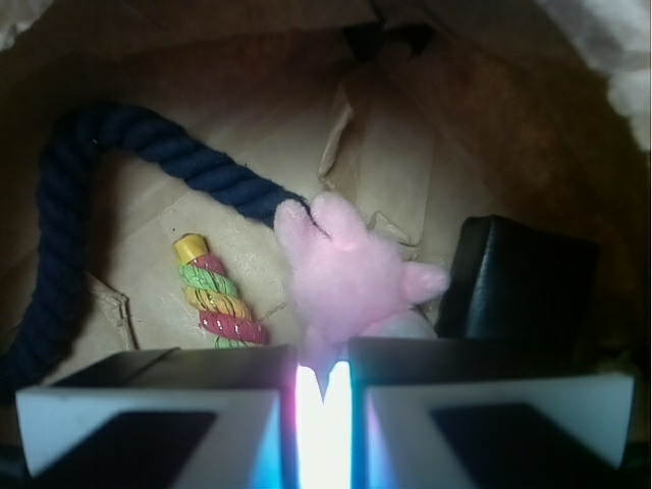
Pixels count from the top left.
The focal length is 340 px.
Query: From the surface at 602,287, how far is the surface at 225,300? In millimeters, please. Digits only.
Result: 135
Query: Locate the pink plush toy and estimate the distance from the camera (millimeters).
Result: 351,280, 107 mm
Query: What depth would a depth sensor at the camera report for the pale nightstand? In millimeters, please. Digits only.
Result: Can't see any pale nightstand.
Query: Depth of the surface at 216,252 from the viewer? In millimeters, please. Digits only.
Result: 143
